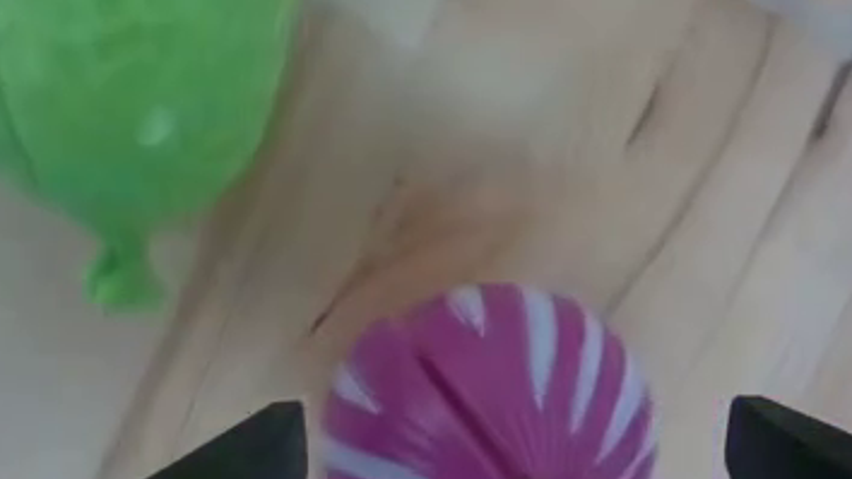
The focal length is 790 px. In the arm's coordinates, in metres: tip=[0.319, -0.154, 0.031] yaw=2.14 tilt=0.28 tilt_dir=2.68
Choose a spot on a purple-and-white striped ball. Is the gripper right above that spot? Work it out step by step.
Purple-and-white striped ball: at (487, 407)
Going straight down, the gripper lands at: (518, 422)
Offset right in the picture ≈ -0.004 m
Offset up in the picture ≈ 0.001 m
Picture right, in the arm's axes = (cos(yaw), sin(yaw)) = (cos(2.14), sin(2.14)) = (-0.539, 0.842)
Picture up, in the arm's axes = (-sin(yaw), cos(yaw)) = (-0.842, -0.539)
Move = offset right × picture right + offset up × picture up = -0.004 × (-0.539, 0.842) + 0.001 × (-0.842, -0.539) = (0.001, -0.004) m
Goal = tip + move = (0.319, -0.154) + (0.001, -0.004) = (0.320, -0.158) m
Length of the move = √(0.001² + (-0.004)²) = 0.004 m
Lined up (within 0.02 m)? 0.004 < 0.02, so yes
